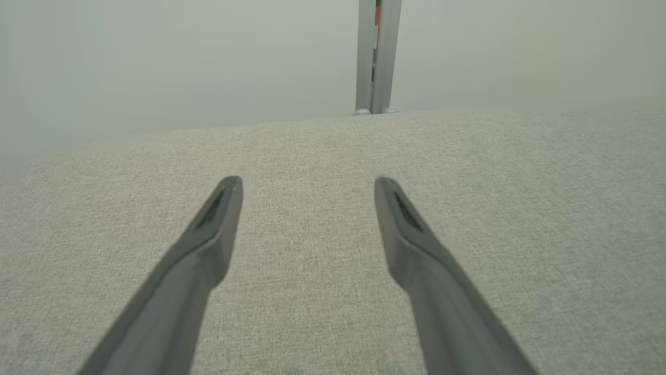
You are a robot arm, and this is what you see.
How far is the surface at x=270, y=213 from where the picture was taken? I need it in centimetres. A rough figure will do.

25 cm

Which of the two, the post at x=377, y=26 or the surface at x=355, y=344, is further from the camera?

The post at x=377, y=26

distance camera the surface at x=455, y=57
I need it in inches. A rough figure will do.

26 in

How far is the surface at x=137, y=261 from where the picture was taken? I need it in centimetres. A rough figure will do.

21 cm

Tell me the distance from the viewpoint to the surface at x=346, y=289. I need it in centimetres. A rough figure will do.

20 cm

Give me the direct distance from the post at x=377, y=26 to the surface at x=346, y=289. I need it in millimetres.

557 mm

